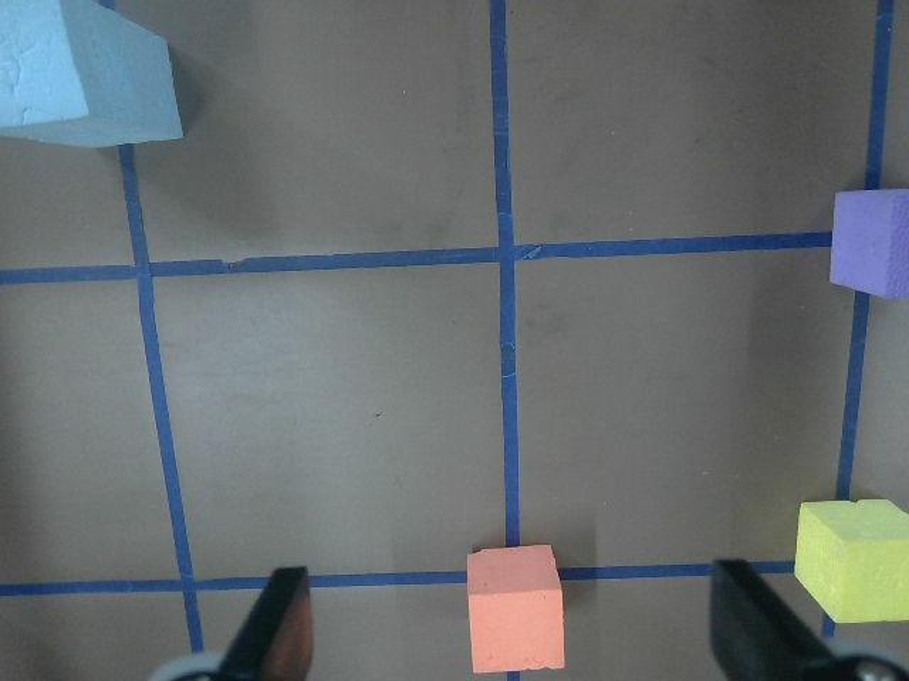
For the tool tip to get to the orange cube, move it 1.0 inches right, 5.3 inches down and 10.6 inches forward.
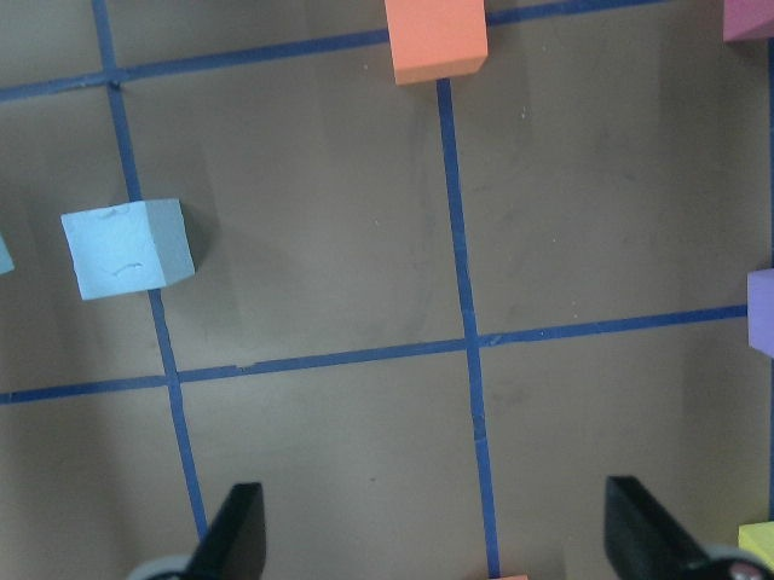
For the tool tip to get to the orange cube located at (437, 35), move it 0.7 inches right, 7.6 inches up and 8.2 inches forward.
